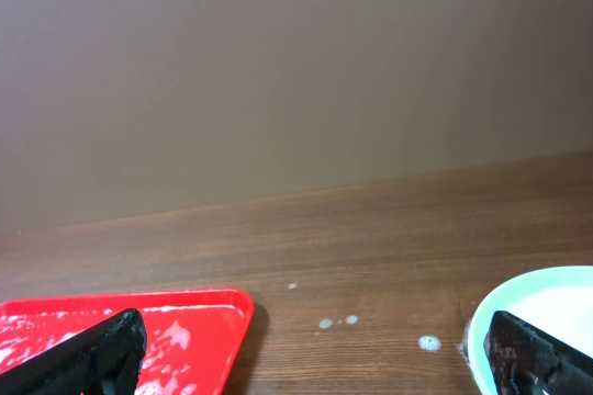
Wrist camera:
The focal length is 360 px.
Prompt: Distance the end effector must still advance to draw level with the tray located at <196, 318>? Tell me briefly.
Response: 8.7 in from the fingertips.

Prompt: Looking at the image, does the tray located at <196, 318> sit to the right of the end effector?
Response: no

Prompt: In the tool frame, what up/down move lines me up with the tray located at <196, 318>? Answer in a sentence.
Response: It's 8.2 in down.

